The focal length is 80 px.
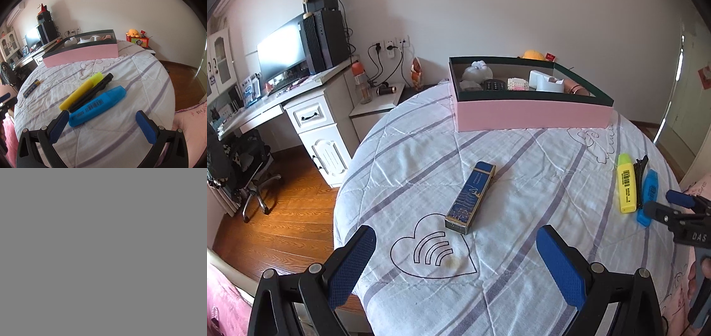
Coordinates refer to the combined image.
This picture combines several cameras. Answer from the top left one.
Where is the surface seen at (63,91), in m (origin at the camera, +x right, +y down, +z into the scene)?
(-0.085, 0.006, 0.164)

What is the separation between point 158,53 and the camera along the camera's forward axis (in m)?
1.192

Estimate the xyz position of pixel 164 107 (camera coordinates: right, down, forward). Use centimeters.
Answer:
(10.6, 3.3, 10.2)

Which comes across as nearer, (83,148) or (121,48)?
(83,148)

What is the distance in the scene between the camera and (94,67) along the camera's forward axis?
7.91 inches

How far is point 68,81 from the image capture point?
0.596ft

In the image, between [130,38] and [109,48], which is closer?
[109,48]

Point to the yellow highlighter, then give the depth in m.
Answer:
[82, 91], 0.135 m

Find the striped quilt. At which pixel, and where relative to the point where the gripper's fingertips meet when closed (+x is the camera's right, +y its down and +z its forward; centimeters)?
(129, 80), offset (5.4, -5.3, 2.4)

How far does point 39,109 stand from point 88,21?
1.344m

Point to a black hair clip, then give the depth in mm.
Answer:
[93,93], 132 mm

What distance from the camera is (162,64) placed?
1274 mm

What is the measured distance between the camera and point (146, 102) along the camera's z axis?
0.115 metres

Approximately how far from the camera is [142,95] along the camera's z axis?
0.411 feet

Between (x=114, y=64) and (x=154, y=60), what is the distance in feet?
0.425

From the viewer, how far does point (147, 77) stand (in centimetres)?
15.1

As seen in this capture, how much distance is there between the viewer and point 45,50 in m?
0.778

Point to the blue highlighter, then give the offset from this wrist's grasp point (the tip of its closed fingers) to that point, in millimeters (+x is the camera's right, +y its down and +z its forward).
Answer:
(98, 105), offset (-6, -11, -17)

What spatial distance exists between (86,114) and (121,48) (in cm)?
25.8

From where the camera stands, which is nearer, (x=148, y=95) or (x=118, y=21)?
(x=148, y=95)

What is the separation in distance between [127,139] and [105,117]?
4.4 cm
